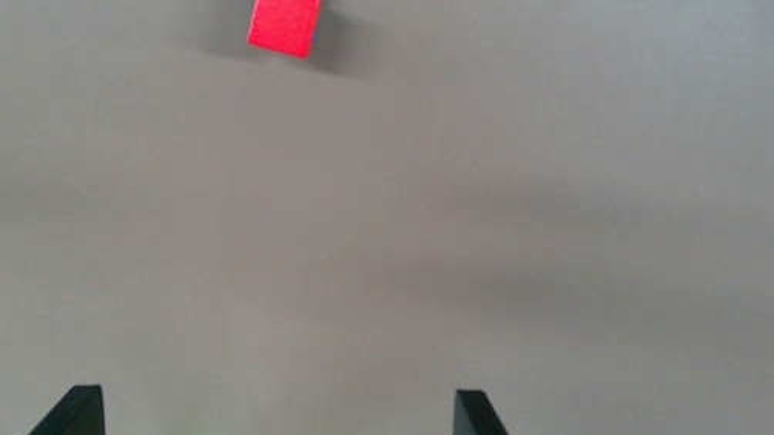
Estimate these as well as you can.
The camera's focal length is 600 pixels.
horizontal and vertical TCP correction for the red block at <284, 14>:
1.8 cm to the left and 16.1 cm up
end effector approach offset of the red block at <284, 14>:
33.5 cm
